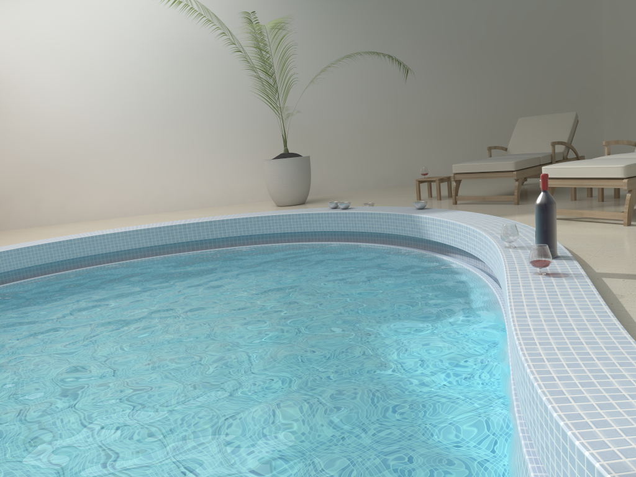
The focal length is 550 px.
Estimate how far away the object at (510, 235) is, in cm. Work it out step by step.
Endpoints: (509, 223), (509, 248)
Actual size ≈ 14.4 cm
Size in pixels = 248 - 223 = 25 px
Distance = focal length * actual size / size in pixels = 550 * 14.4 / 25 = 316.8 cm
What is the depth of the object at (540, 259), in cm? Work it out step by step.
Endpoints: (540, 244), (540, 274)
Actual size ≈ 14.0 cm
Size in pixels = 274 - 244 = 30 px
Distance = focal length * actual size / size in pixels = 550 * 14.0 / 30 = 256.7 cm
